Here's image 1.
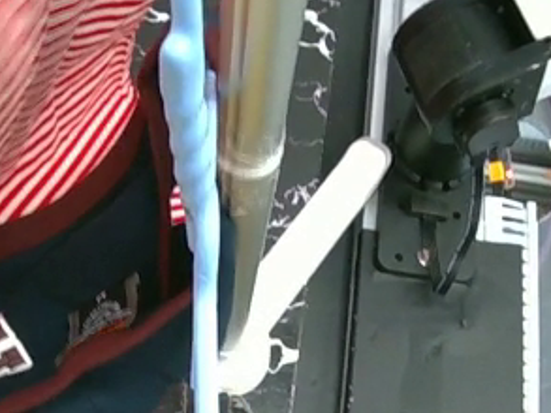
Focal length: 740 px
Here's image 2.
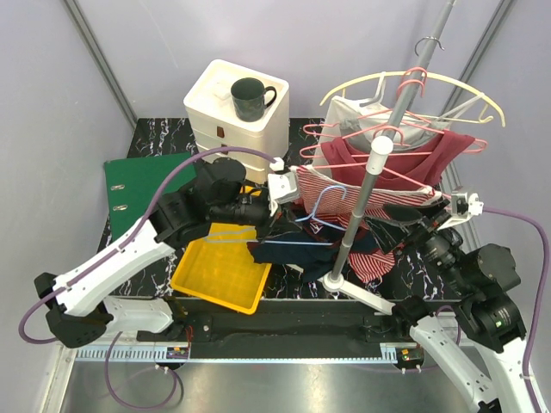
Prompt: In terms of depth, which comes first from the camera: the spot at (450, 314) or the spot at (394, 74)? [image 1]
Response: spot at (450, 314)

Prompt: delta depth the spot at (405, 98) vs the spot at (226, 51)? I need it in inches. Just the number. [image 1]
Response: 14.8

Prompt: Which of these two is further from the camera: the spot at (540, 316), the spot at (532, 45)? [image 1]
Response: spot at (540, 316)

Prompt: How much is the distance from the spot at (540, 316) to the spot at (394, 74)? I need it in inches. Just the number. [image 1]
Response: 8.4

